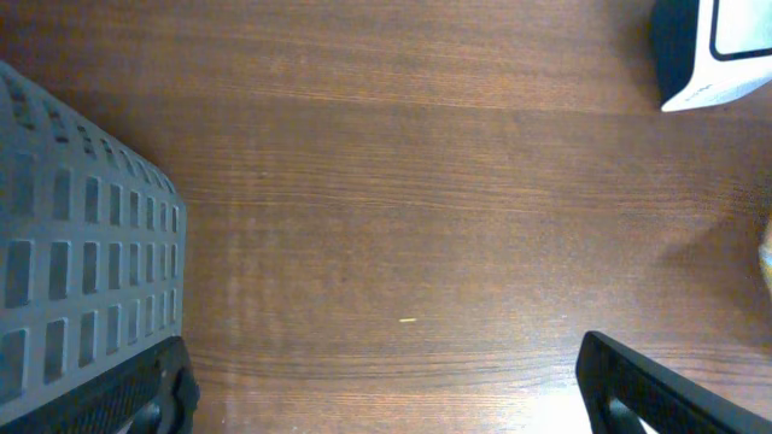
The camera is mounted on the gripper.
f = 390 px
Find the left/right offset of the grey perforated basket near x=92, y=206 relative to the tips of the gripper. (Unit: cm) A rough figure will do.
Roughly 15 cm left.

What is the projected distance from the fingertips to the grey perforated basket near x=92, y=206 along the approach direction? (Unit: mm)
Roughly 112 mm ahead of the tips.

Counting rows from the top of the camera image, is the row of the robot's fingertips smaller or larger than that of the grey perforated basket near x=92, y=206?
The row number is larger for the robot's fingertips.

